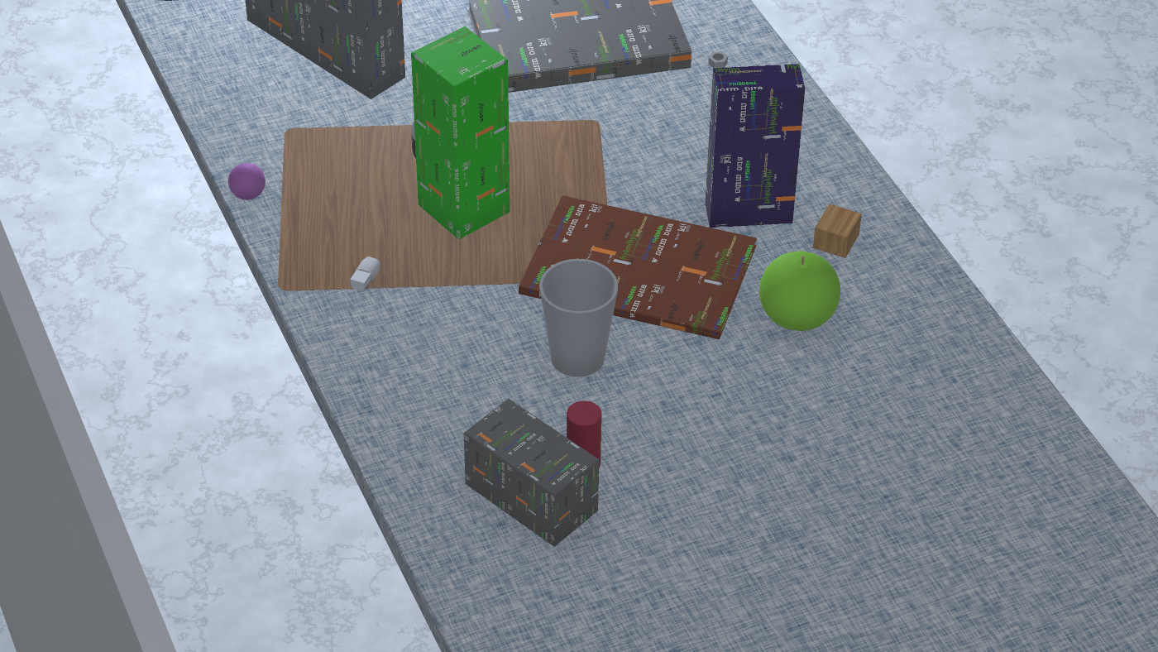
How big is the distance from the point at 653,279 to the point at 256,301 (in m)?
1.031

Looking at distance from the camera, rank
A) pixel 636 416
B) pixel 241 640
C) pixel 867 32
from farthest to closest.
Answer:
pixel 867 32 → pixel 241 640 → pixel 636 416

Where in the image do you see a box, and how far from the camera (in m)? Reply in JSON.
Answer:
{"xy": [753, 145], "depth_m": 2.646}

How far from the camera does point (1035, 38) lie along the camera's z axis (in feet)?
13.023

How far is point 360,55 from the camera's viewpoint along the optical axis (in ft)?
9.308

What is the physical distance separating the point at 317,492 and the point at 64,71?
0.964 meters

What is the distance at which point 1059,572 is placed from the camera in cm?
238.8

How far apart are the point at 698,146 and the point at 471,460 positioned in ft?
1.840

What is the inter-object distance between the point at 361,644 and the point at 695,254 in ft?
2.443

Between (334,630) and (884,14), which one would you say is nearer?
(334,630)

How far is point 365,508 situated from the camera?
326.8 cm

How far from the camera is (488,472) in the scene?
7.926 ft

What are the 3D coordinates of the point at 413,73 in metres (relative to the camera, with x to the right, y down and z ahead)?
(-0.169, -0.259, 2.613)

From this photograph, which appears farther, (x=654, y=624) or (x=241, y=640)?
(x=241, y=640)

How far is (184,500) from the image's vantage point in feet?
10.741

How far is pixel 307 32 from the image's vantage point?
2891 millimetres

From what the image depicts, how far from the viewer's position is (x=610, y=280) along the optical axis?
8.296 feet

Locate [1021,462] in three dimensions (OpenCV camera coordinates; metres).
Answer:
(0.433, 0.133, 2.488)

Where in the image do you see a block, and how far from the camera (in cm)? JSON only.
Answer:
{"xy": [837, 231], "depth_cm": 267.7}
